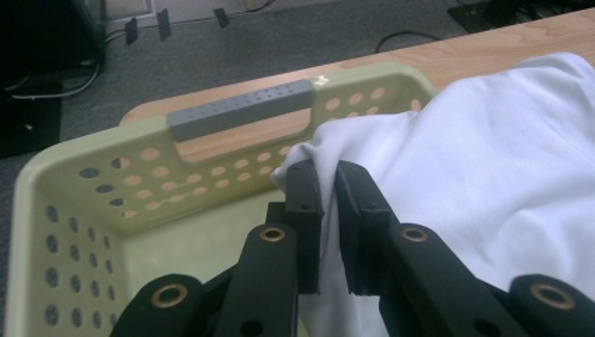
what depth is pixel [397, 30] at
A: 1448.7 cm
B: 306.5 cm
C: 666.4 cm
D: 141.0 cm
D
Depth to pixel [34, 150], please.
A: 101.0 cm
B: 304.9 cm
C: 175.5 cm
A
Pixel [105, 79] is how far from the camera?
A: 118.2 cm
B: 236.5 cm
C: 473.0 cm
D: 946.2 cm
A
Is pixel [112, 111] in excess of 80 cm from the lens?
A: Yes
B: No
A
